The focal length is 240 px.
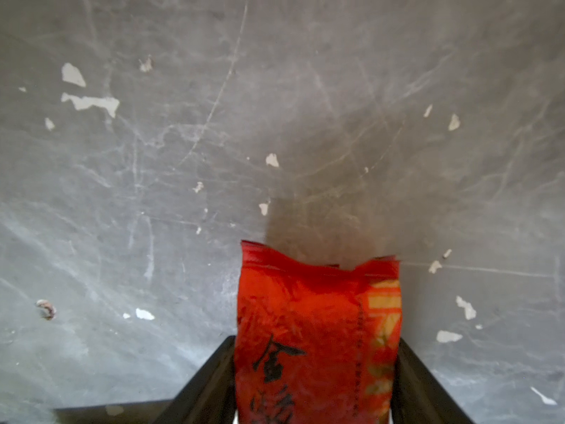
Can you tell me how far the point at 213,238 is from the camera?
0.106 metres

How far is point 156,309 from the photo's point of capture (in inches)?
4.70

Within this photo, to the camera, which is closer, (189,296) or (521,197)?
(521,197)

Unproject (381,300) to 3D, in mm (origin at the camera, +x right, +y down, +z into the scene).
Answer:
(33, 27, 74)

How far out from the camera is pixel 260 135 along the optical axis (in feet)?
0.307

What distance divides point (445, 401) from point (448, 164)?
7.0 cm

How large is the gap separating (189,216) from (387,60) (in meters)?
0.095

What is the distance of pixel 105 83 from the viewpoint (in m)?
0.102

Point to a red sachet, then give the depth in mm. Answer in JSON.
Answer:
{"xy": [316, 316], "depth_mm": 74}

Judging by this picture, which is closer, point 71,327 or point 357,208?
point 357,208

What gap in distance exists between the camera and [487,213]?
8.1 cm

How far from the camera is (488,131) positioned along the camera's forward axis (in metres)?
0.076

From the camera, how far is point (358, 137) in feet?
0.282

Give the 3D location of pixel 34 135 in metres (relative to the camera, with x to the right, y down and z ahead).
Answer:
(-0.102, -0.030, 0.113)

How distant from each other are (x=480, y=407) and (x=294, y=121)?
5.54 inches

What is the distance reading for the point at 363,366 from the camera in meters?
0.073

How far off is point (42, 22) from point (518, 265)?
20.2 cm
